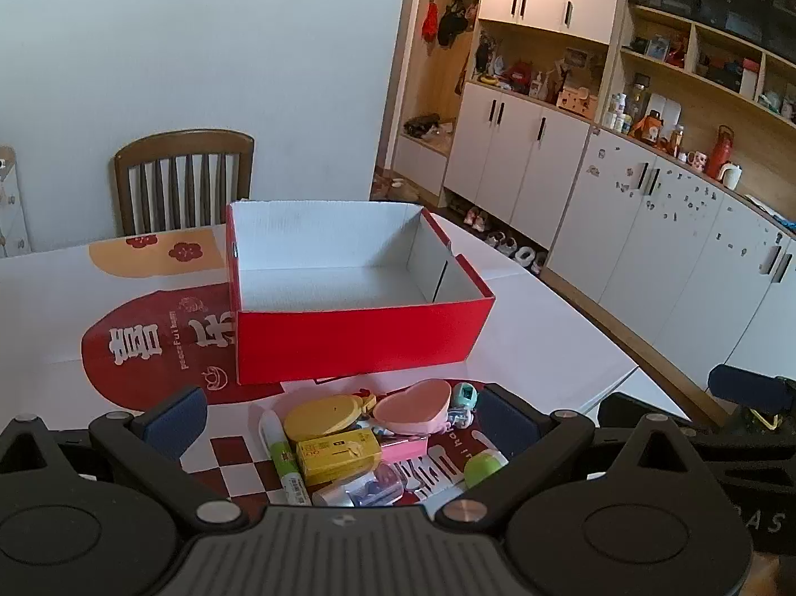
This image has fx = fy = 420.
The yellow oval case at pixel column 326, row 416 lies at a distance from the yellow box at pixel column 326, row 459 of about 5 cm.
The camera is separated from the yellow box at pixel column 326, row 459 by 33 cm.
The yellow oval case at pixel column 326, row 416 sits 38 cm from the camera.
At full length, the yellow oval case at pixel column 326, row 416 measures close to 9 cm.
